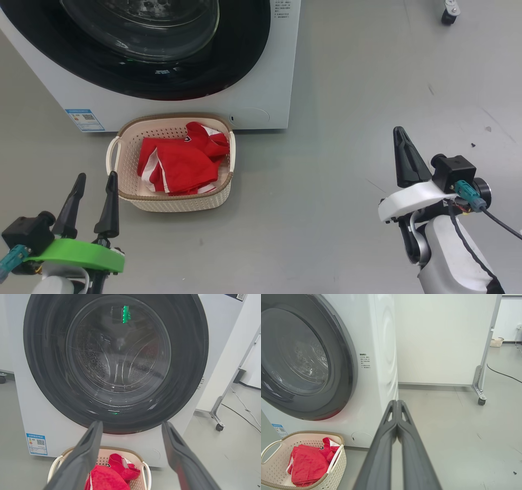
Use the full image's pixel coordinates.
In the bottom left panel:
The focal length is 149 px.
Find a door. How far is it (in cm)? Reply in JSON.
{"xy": [116, 361], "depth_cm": 40.4}
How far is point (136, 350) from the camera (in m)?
0.390
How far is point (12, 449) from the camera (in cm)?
51.6
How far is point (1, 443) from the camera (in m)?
0.519
